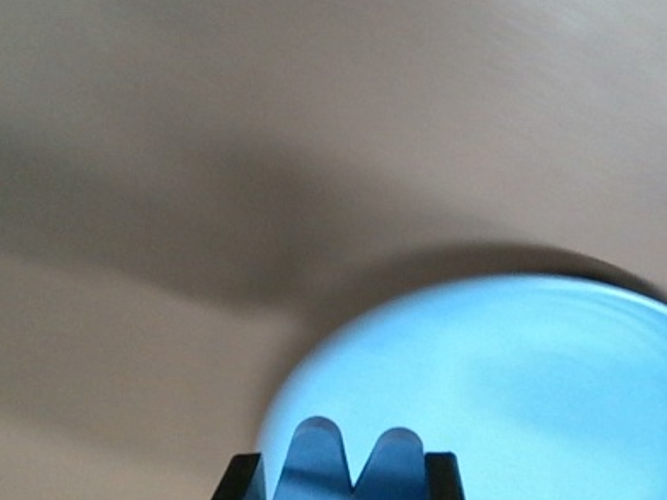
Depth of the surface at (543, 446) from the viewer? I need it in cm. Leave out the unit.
25.9

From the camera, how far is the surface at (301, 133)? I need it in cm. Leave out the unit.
22.6

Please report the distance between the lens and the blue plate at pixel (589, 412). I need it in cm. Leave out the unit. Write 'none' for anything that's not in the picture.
25.1

